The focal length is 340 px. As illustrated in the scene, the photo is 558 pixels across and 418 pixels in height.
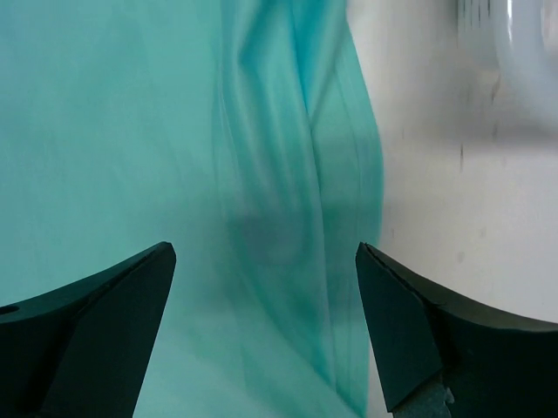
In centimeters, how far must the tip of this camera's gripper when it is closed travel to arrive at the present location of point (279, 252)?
8.5

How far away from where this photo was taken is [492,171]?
0.220 meters

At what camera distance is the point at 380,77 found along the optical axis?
20.6 centimetres

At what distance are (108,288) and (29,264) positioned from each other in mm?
187

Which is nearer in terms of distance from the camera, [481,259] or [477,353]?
[477,353]

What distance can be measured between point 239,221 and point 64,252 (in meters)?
0.122

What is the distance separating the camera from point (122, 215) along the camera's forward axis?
0.226 meters

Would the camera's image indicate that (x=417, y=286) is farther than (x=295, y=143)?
No

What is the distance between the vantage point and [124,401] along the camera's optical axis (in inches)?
4.09

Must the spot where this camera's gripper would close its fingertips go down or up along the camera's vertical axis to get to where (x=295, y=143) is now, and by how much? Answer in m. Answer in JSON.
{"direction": "up", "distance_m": 0.061}

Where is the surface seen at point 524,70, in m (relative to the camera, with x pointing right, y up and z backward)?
(0.133, 0.078, -0.183)

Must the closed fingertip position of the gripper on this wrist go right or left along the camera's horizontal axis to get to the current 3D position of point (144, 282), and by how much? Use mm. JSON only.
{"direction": "left", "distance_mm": 40}

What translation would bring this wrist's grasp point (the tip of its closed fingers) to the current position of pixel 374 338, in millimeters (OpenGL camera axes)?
(41, -29, 24)

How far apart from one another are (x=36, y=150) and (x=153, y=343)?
0.163 meters

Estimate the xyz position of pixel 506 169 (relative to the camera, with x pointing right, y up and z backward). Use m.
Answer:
(0.148, 0.029, -0.220)

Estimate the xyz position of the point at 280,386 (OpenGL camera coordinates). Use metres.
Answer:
(0.001, -0.133, -0.263)

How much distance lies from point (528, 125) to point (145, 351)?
24.8 centimetres

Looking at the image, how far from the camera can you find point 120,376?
0.333 ft

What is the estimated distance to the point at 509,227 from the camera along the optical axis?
0.230 metres

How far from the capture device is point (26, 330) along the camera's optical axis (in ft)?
0.207

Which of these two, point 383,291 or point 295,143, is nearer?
point 383,291

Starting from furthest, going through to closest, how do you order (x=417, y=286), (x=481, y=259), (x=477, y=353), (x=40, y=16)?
(x=481, y=259), (x=40, y=16), (x=417, y=286), (x=477, y=353)

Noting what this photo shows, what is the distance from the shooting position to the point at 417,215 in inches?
8.96

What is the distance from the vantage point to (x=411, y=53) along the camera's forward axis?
20.2 cm

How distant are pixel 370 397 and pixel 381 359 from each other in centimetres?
18.0

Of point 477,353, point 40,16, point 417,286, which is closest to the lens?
point 477,353

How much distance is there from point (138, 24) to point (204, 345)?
8.55 inches
